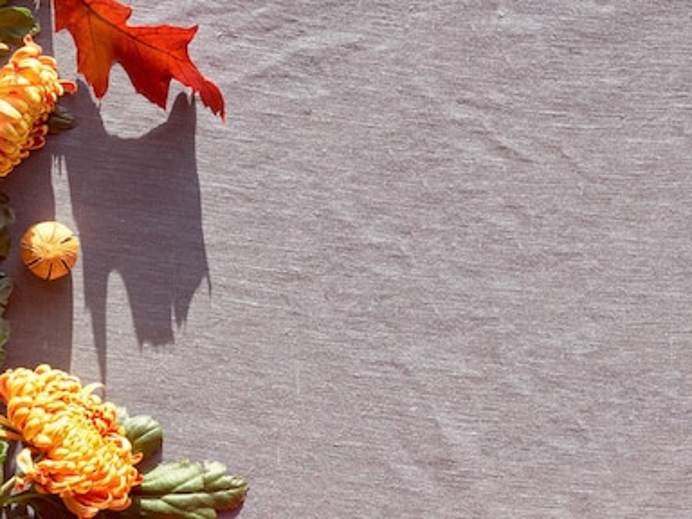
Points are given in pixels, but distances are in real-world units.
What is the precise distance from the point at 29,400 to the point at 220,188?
0.18 metres

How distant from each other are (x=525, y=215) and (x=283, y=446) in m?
0.22

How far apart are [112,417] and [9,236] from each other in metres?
0.14

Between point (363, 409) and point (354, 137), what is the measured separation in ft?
0.58

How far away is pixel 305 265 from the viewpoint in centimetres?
83

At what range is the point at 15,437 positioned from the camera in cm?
78

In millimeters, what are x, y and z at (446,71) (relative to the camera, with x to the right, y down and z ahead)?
(66, -124, 832)

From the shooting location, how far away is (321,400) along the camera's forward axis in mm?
826

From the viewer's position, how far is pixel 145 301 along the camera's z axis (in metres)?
0.84

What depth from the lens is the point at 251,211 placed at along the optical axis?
835 millimetres

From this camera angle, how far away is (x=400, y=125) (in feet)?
2.73

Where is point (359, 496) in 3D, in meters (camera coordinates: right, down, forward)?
(0.01, 0.15, 0.82)

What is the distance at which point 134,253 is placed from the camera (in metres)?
0.84

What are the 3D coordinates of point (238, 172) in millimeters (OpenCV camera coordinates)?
(-70, -57, 838)

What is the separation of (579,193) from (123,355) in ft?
1.04

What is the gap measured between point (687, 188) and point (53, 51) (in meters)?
0.43

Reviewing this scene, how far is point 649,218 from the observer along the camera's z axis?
817 millimetres

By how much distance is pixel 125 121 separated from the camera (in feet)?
2.77
